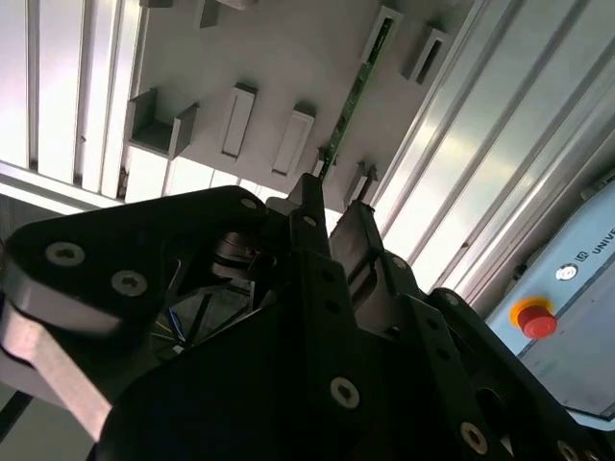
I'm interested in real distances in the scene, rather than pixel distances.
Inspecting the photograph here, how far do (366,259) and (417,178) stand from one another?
0.709ft

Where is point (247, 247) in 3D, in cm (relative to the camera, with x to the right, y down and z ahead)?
(-1.8, 0.6, 11.5)

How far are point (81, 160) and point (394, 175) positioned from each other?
10.97 inches

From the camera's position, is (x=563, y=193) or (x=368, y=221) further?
(x=563, y=193)

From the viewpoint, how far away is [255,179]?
32.5cm

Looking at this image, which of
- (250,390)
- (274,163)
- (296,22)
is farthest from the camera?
(274,163)

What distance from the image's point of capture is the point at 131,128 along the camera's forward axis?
0.27 meters

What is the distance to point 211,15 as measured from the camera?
24.8 centimetres

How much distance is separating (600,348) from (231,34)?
0.44 m

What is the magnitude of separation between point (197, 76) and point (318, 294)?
252 mm

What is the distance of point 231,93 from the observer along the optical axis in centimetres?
27.9

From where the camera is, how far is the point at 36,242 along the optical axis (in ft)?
0.23

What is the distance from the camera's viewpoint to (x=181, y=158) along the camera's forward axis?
32.9cm

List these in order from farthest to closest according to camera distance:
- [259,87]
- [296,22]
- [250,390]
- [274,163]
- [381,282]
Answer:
[274,163] → [259,87] → [296,22] → [381,282] → [250,390]

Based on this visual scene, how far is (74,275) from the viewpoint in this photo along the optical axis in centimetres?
6.8

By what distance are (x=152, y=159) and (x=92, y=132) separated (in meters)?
0.05

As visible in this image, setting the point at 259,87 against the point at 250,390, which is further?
the point at 259,87

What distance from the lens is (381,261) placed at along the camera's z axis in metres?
0.12

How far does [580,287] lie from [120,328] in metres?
0.38

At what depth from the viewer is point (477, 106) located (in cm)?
29.2

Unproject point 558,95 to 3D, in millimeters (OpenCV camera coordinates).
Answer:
(191, -100, 284)

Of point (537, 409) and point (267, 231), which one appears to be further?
point (267, 231)

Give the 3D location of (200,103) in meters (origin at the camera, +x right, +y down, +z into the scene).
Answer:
(-0.082, -0.097, 0.295)
